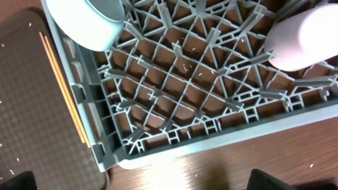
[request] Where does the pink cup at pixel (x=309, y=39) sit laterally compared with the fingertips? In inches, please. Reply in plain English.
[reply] Roughly 7.2 inches right for the pink cup at pixel (x=309, y=39).
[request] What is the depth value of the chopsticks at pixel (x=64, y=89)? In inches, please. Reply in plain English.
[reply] Close to 16.2 inches.
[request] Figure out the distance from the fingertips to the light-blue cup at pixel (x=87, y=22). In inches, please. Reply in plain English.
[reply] 9.6 inches from the fingertips.
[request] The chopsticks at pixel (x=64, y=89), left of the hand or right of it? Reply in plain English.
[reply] Going by the photo, left.
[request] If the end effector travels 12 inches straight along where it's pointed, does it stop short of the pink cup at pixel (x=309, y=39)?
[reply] No.
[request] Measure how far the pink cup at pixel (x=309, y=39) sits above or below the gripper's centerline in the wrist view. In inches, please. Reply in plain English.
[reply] 2.0 inches up.
